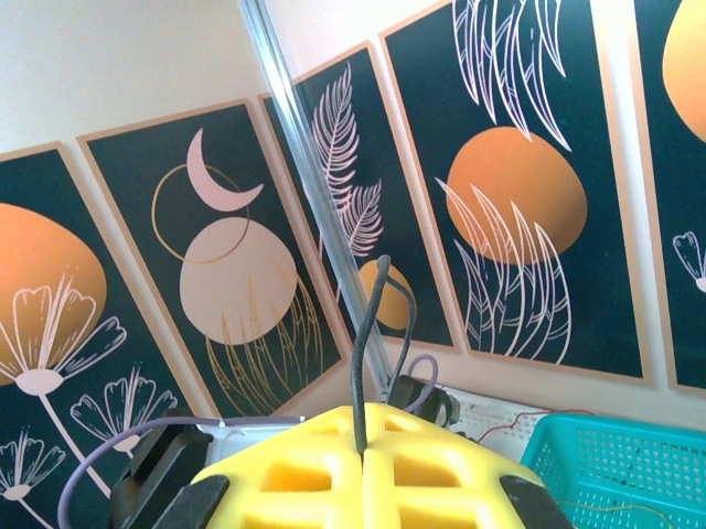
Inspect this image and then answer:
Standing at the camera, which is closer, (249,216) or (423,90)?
(423,90)

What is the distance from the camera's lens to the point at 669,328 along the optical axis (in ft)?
2.00

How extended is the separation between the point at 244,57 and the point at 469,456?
3.112ft

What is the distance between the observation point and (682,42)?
0.47 meters

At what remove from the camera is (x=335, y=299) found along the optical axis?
40.75 inches

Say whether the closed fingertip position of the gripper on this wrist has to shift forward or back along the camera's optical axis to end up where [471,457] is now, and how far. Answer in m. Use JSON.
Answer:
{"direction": "back", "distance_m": 0.025}

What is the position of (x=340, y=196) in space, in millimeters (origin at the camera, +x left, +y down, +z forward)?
(27, -160, 963)

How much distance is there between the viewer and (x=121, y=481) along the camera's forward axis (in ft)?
1.40

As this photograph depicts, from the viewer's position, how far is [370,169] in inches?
34.14

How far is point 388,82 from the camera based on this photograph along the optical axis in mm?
748

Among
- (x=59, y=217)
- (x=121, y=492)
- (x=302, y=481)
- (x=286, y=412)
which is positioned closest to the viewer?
(x=302, y=481)

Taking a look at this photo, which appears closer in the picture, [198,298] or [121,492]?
[121,492]

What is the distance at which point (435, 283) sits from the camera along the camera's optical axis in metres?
0.88

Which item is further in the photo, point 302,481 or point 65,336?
point 65,336

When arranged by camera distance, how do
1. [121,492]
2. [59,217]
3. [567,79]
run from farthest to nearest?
[59,217]
[567,79]
[121,492]

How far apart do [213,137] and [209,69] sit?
0.13 metres

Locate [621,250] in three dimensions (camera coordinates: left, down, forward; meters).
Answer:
(-0.378, -0.026, 0.607)

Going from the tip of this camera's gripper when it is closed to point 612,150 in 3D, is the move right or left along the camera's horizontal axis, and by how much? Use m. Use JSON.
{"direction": "right", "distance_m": 0.335}

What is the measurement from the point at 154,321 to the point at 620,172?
75.7 cm

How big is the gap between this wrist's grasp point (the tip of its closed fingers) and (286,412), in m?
0.91

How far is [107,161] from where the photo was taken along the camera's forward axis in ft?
2.31

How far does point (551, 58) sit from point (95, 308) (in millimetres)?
766

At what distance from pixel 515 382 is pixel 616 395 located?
0.591 ft

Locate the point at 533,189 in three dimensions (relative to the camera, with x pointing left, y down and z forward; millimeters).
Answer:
(-273, -121, 656)

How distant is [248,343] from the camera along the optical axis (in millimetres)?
886

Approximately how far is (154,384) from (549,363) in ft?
2.30

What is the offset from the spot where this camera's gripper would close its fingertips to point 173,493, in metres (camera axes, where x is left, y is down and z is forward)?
(0.158, 0.161, 0.284)
